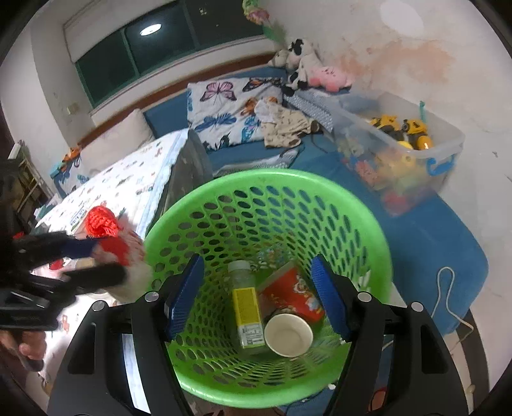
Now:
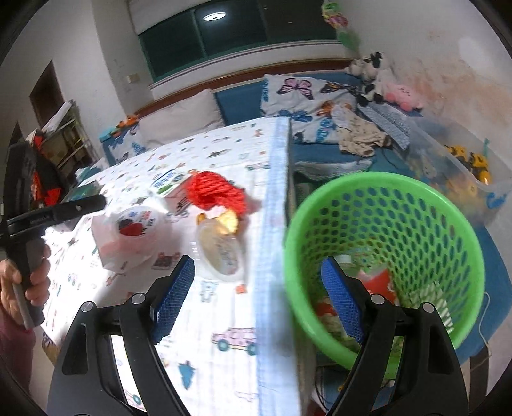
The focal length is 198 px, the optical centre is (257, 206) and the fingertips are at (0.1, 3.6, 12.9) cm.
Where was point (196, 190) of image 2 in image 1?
[89, 225]
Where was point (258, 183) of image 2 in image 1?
[139, 207]
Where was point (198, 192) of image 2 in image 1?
[91, 226]
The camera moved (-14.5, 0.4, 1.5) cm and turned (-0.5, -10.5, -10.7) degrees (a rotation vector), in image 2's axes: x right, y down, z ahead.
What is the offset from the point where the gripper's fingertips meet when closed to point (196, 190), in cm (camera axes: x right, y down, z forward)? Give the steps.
Match in image 1: (89, 225)
Lens distortion: too large to triangulate
Estimated depth ≈ 27.6 cm
Right of the camera ≈ -8.8 cm
Down from the camera ≈ -2.4 cm
Offset = (right, down, depth) - fingertips = (-8.8, -2.4, 27.6) - (0.1, 3.6, 12.9) = (-8.9, -6.0, 14.7) cm
Would the fingertips close on that exact spot? no
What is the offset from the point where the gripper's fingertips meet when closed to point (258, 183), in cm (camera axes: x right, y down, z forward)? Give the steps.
Match in image 1: (139, 207)
Lens distortion: too large to triangulate
Estimated depth ≈ 32.0 cm
Right of the camera = (x - centre x) × depth / focal length = (258 - 257) × 32.0 / 198 = 0.2 cm
Down from the camera = (y - centre y) × depth / focal length = (183 - 206) × 32.0 / 198 = -3.7 cm
Offset = (right, down, depth) - fingertips = (0.2, -3.7, 32.0) - (0.1, 3.6, 12.9) = (0.1, -7.3, 19.1) cm
Would the fingertips close on that exact spot? no
